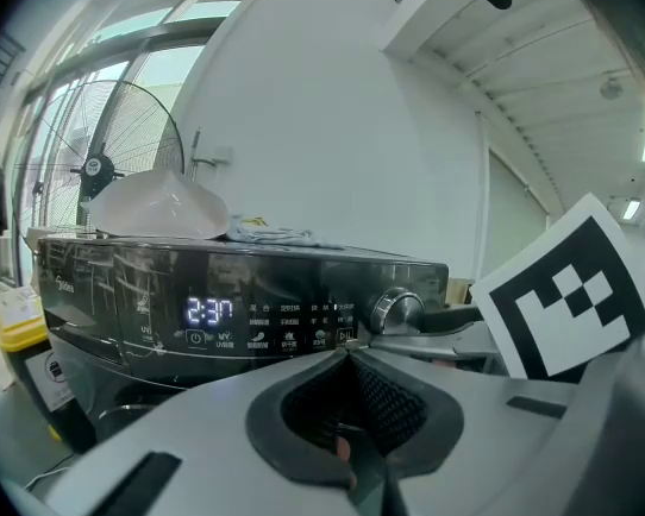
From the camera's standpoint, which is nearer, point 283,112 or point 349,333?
point 349,333

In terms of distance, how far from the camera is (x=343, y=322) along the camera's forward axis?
0.167m

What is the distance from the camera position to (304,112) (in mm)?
808

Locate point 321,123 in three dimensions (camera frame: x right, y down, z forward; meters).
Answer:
(-0.018, -0.720, 0.840)

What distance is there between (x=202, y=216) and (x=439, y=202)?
137.4 cm

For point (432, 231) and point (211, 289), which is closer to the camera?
point (211, 289)

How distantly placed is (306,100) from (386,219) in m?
0.806

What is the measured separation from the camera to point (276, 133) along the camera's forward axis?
2.612ft

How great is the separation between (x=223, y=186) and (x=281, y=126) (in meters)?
0.409

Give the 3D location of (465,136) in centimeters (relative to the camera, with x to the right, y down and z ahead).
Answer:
(123.7, -111.5, 113.4)

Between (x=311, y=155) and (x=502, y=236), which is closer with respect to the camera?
(x=311, y=155)

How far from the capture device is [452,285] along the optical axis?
3.987ft

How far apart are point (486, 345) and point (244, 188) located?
0.940 metres

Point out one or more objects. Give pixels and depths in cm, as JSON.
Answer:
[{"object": "lit display", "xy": [211, 312], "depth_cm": 13.6}]

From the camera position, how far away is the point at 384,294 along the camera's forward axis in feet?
0.583

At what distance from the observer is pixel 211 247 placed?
13.6 cm

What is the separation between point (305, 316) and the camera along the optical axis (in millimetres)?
156

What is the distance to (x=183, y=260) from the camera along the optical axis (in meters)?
0.128
